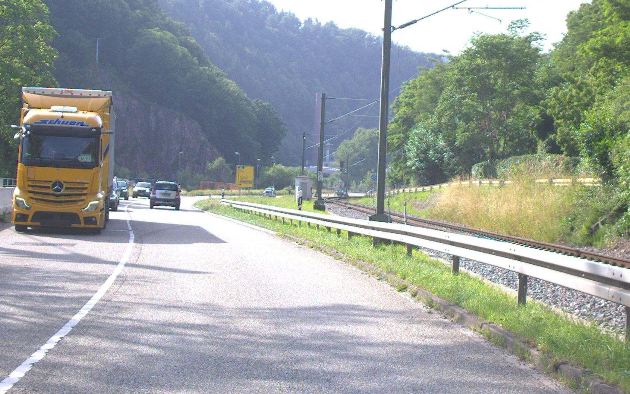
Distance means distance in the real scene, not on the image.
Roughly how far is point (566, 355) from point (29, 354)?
465 cm

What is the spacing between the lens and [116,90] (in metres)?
38.1

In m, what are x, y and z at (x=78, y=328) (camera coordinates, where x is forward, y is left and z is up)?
(13.28, 2.46, -1.35)

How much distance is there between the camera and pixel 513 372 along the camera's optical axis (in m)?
10.6

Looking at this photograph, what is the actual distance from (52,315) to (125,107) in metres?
24.4

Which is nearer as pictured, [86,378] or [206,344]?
[86,378]

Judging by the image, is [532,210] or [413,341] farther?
[532,210]

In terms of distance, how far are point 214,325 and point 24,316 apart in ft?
7.66

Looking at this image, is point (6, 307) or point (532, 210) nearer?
point (6, 307)

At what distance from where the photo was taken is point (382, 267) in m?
22.0

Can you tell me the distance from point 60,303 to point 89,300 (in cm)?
53

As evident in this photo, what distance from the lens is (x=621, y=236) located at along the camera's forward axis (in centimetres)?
3219

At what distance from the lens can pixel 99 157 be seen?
35554 millimetres

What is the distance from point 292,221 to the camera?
4238cm

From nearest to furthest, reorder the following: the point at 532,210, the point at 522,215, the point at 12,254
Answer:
the point at 12,254
the point at 532,210
the point at 522,215

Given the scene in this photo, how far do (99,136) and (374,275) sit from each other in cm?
1793

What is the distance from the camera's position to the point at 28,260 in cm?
2322

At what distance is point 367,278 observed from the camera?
2070 centimetres

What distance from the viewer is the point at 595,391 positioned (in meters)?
9.19

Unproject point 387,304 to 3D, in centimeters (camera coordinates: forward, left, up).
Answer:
(1631, -93, -136)

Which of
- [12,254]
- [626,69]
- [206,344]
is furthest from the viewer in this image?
[626,69]

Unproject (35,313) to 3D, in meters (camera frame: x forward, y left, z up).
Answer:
(14.66, 3.21, -1.32)

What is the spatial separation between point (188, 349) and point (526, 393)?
11.3 ft
